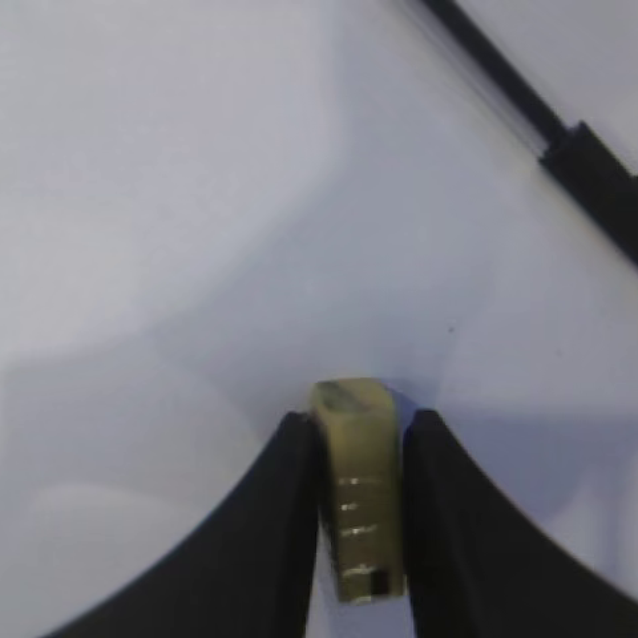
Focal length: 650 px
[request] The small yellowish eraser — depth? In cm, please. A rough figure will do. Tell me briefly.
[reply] It's roughly 10cm from the lens.
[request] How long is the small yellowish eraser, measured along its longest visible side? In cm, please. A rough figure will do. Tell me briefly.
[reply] Roughly 4cm.
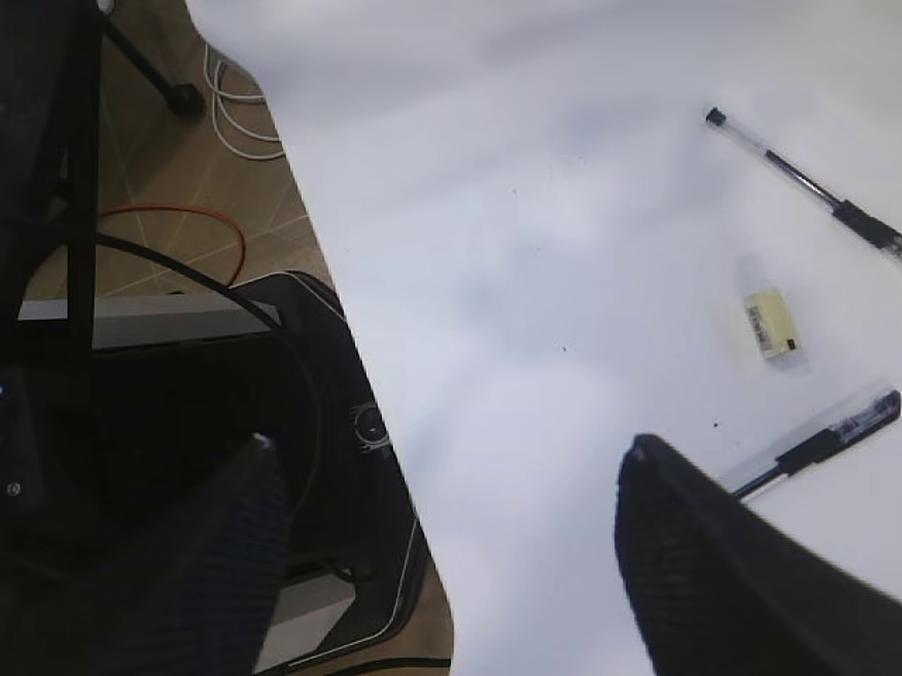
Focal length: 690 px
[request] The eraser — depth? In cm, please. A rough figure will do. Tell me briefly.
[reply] It's roughly 34cm from the lens.
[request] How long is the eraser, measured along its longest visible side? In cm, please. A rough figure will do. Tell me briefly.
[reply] Roughly 3cm.
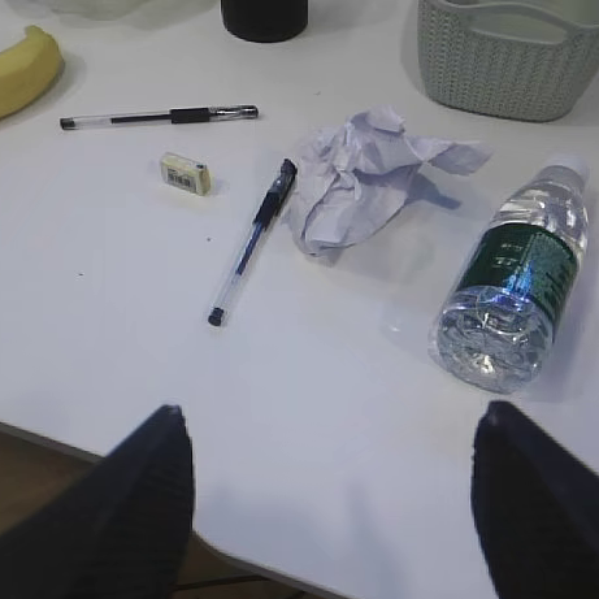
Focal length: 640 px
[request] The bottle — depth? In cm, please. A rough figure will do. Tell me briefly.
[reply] It's roughly 34cm from the lens.
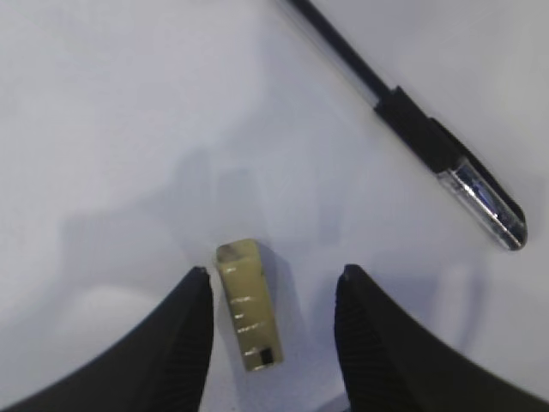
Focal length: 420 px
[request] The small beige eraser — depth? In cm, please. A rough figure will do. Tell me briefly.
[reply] It's roughly 11cm from the lens.
